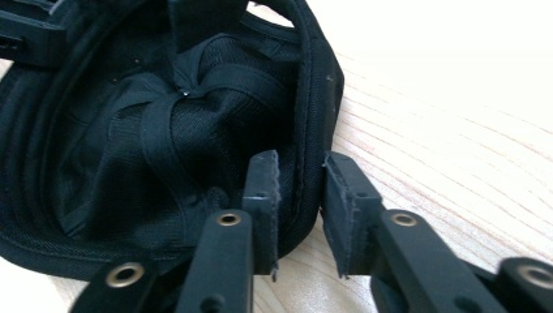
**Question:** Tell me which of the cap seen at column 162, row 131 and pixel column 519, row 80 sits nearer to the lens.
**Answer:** the cap seen at column 162, row 131

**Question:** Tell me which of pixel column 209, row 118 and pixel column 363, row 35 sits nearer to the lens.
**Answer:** pixel column 209, row 118

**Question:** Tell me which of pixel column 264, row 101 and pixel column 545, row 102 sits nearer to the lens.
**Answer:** pixel column 264, row 101

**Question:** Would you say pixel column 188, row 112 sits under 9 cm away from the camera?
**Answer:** no

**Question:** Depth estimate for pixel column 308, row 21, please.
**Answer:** approximately 12.5 cm

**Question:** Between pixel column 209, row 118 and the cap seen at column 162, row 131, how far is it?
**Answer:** approximately 2.0 cm

